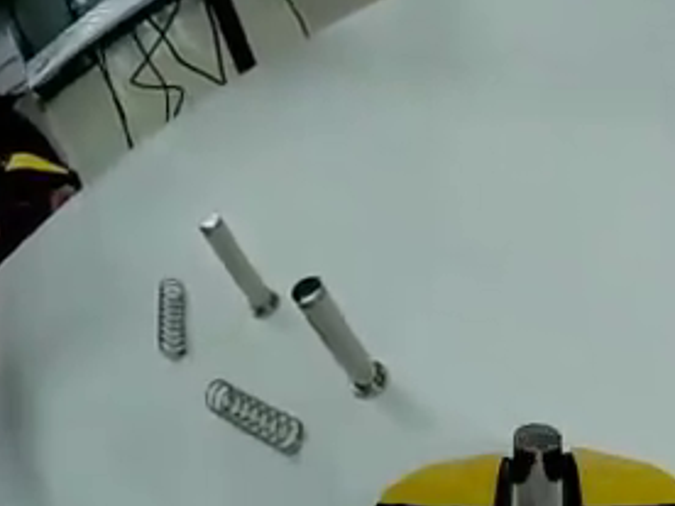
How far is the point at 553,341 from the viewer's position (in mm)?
190

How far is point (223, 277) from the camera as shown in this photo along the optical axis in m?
0.314

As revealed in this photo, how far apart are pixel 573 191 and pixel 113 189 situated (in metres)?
0.455

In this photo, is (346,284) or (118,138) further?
(118,138)

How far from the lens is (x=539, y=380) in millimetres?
181

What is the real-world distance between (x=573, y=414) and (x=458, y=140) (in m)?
0.208

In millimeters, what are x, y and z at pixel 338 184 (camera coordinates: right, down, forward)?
(0, -44, 339)

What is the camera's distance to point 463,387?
194mm

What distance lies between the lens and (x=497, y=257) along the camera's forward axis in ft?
0.774

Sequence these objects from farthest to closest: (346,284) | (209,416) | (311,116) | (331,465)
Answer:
1. (311,116)
2. (346,284)
3. (209,416)
4. (331,465)

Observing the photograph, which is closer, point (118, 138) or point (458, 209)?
point (458, 209)

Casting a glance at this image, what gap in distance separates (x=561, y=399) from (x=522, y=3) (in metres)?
0.476

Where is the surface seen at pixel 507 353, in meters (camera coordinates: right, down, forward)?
(0.066, 0.041, 0.197)

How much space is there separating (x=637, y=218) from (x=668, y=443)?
119mm

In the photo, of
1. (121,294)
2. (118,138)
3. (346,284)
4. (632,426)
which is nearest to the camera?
(632,426)

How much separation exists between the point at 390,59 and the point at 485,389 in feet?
1.240

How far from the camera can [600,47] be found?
0.360 meters

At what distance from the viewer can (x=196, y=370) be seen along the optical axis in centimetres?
26.6

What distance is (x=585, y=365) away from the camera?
0.577 ft

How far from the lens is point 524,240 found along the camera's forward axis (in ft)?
0.778

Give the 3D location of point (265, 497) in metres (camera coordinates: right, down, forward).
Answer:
(-0.036, 0.097, 0.195)

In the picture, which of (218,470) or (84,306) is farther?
(84,306)

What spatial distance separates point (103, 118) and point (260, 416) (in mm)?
3834
